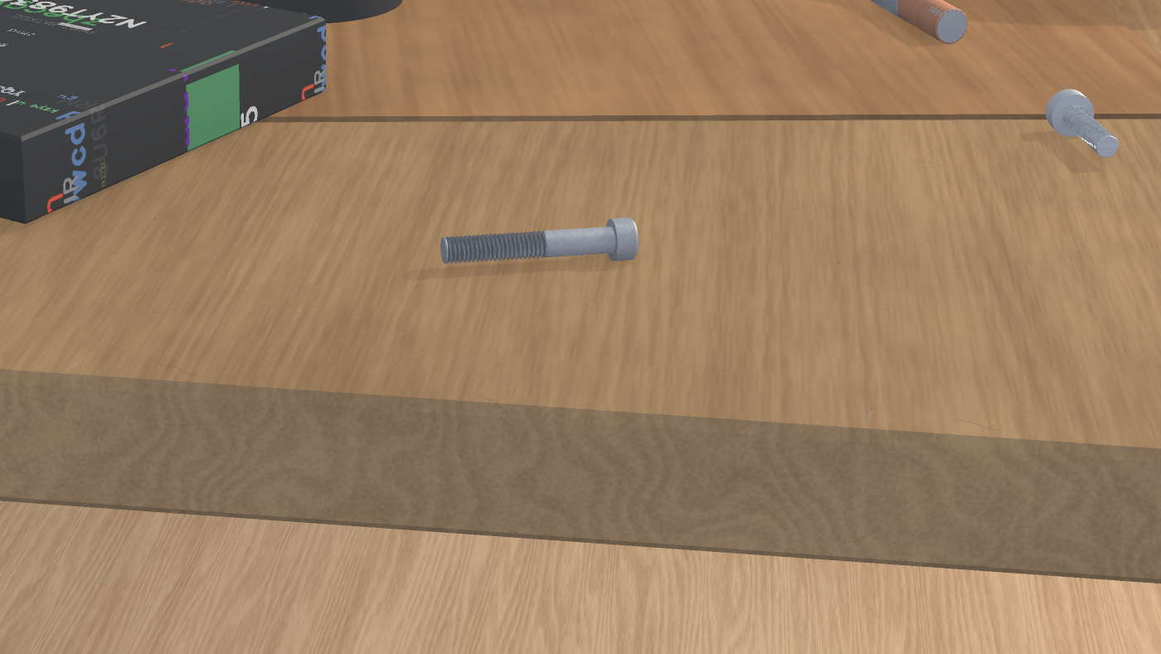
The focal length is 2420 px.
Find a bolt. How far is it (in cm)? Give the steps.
Pixel: (546, 243)
Edge pixels: (440, 249), (638, 238)
Size in pixels = √((638 - 440)² + (249 - 238)²) = 198 px
Real size ≈ 4.3 cm
Depth = focal length × real size / size in pixels = 2420 × 4.3 / 198 = 52.6 cm
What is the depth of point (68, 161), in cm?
53.9
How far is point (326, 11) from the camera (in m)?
0.685
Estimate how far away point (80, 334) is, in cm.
48.1
